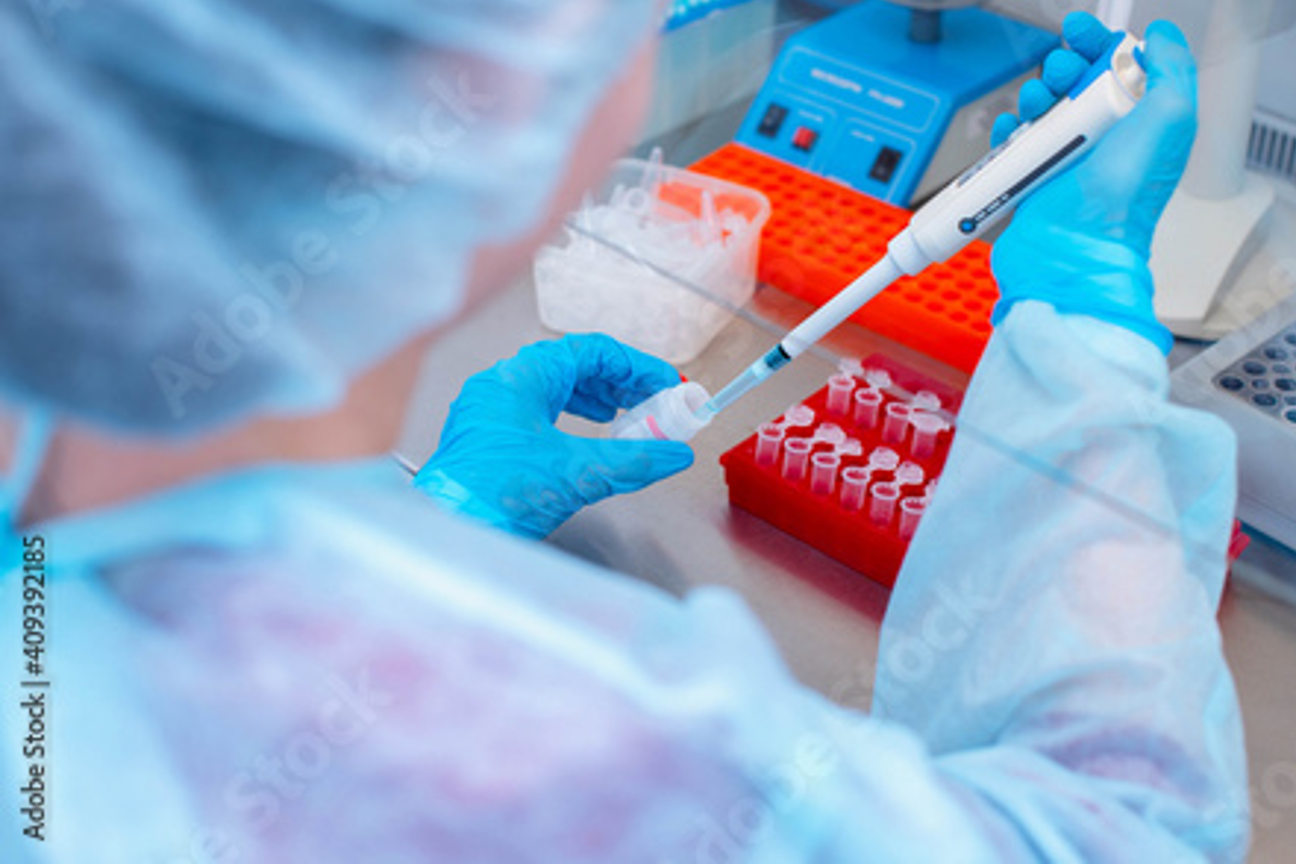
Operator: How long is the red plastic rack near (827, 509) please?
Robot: ~22.1 cm
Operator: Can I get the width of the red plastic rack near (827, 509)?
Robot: ~9.1 cm
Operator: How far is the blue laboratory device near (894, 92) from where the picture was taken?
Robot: ~127.8 cm
